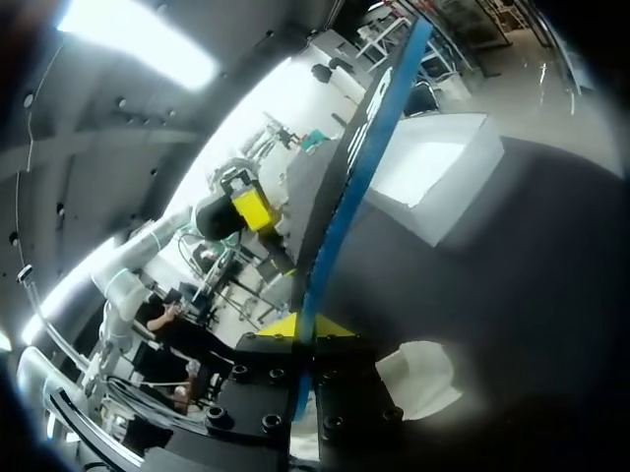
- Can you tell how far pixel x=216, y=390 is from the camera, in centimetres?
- The camera is 166.6 cm from pixel x=216, y=390.
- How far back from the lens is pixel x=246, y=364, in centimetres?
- Around 6.8 cm.
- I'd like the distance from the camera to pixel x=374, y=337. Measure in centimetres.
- Roughly 31.1 cm.
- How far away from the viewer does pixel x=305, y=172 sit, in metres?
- That's 1.852 m.
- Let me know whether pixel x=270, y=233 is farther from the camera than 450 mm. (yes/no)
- No
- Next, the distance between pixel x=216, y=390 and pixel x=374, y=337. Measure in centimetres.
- I get 232.5 cm.
